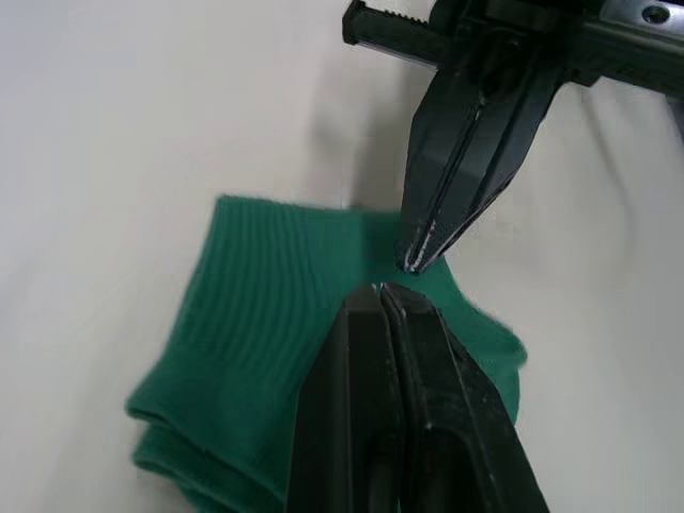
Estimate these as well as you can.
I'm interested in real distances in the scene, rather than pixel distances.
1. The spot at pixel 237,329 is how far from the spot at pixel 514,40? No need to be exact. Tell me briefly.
~11 cm
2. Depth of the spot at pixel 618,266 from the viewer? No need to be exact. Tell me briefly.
About 19 cm.
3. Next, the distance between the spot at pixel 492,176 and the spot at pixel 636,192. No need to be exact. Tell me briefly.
roughly 15 cm
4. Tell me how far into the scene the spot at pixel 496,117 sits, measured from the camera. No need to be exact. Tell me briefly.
The spot at pixel 496,117 sits about 11 cm away.
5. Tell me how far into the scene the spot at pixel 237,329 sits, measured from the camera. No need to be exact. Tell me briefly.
Close to 10 cm.
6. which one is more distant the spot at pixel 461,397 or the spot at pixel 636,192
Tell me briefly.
The spot at pixel 636,192 lies farther out.
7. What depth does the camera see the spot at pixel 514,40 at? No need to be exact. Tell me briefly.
Around 12 cm.
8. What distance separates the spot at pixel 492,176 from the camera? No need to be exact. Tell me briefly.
The spot at pixel 492,176 sits about 11 cm away.
